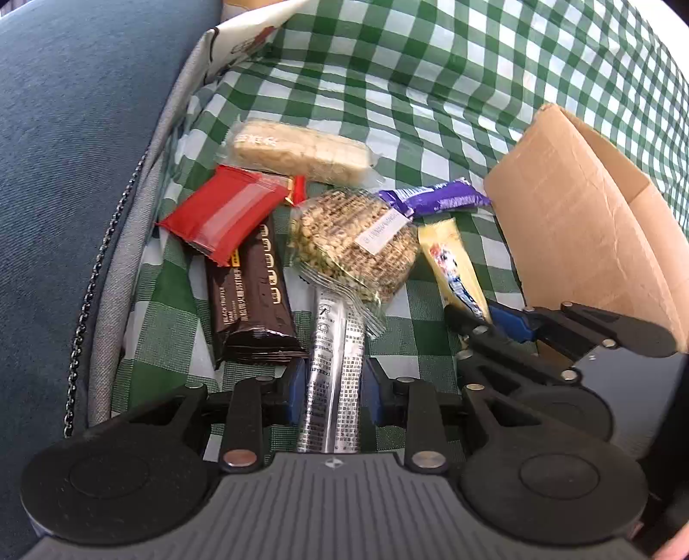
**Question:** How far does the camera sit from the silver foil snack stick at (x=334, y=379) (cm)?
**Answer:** ~15.2 cm

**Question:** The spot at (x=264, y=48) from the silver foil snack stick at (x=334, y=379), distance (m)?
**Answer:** ~0.417 m

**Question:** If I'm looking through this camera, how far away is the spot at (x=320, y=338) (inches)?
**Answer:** ~6.4 in

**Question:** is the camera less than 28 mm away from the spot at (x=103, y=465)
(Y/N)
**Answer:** N

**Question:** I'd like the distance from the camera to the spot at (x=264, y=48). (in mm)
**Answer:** ~333 mm

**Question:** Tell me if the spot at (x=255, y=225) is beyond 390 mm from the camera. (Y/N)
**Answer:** N

